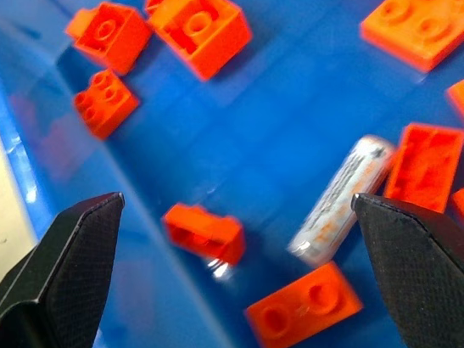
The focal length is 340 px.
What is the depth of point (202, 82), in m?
0.17
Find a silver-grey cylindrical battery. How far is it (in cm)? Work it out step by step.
Position in the image: (343, 197)
Edges: (304, 260), (383, 139)
Span in pixels = sqrt((383 - 304)^2 + (260 - 139)^2) = 145 px
Physical span: about 5.1 cm
Depth = focal length * physical span / span in pixels = 340 * 5.1 / 145 = 12.0 cm
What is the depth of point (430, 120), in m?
0.12
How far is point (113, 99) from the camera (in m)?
0.18
